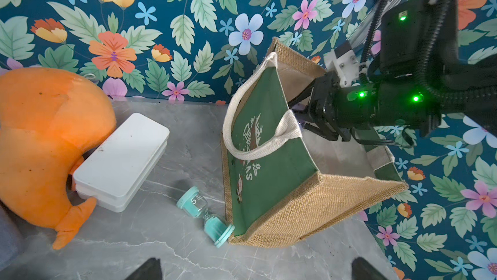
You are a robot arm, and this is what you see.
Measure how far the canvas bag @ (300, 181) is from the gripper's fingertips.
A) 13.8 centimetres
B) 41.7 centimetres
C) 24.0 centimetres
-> A
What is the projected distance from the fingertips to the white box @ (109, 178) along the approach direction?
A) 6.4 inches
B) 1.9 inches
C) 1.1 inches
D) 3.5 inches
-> A
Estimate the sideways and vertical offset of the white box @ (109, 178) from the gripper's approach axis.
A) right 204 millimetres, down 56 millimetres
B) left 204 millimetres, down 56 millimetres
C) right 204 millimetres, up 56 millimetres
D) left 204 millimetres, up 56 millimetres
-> B
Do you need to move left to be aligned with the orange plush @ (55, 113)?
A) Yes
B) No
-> A
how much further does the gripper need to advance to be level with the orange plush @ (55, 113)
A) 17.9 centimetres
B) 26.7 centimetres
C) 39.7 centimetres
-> A
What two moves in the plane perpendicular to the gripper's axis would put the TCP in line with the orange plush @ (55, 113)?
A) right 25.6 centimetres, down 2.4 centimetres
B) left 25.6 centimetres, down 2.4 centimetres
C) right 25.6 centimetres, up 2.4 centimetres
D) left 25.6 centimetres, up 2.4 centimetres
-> D
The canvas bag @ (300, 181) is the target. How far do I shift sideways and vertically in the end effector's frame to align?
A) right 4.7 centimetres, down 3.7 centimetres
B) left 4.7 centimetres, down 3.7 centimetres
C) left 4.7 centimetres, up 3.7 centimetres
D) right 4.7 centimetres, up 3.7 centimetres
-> A
